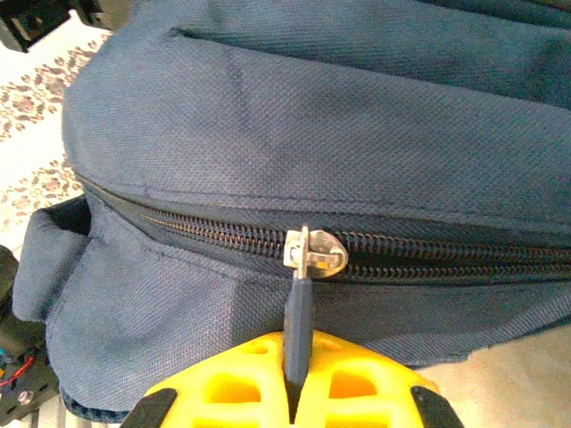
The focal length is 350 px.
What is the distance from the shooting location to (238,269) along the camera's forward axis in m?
0.087

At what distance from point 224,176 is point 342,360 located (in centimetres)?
4.9

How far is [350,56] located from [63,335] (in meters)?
0.133

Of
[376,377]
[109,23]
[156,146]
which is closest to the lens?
[376,377]

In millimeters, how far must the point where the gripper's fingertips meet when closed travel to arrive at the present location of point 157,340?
37

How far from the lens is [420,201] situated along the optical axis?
8.1 centimetres

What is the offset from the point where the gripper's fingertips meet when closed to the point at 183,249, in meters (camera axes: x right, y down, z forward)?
(-0.029, -0.027, 0.004)

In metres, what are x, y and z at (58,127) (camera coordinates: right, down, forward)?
(-0.401, -0.160, 0.612)

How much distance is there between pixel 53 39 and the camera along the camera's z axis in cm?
55.8

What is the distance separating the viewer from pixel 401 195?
0.081 metres

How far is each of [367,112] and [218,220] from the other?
0.044 meters

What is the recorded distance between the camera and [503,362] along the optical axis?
23.5 centimetres

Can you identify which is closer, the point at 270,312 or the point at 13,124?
the point at 270,312

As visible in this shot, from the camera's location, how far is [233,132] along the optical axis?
8.3cm

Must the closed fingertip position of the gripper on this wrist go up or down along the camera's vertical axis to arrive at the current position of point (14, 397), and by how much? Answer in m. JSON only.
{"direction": "down", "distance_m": 0.155}

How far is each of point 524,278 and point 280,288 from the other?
0.214 feet

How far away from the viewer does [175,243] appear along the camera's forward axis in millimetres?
98

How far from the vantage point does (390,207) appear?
0.080 m

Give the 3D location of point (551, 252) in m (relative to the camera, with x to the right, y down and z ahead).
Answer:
(0.070, 0.009, 0.091)

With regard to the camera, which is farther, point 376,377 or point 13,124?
point 13,124

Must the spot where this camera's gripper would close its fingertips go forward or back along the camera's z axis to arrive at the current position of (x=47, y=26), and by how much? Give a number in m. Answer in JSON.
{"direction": "forward", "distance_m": 0.060}

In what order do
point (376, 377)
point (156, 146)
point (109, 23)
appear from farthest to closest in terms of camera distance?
point (109, 23), point (156, 146), point (376, 377)

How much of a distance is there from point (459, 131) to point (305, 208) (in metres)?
0.042

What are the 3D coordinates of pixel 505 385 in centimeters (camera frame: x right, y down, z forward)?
(14.3, 10.9, 22.6)

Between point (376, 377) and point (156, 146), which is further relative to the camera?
point (156, 146)

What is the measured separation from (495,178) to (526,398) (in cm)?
20.7

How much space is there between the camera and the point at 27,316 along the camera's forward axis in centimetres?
14.2
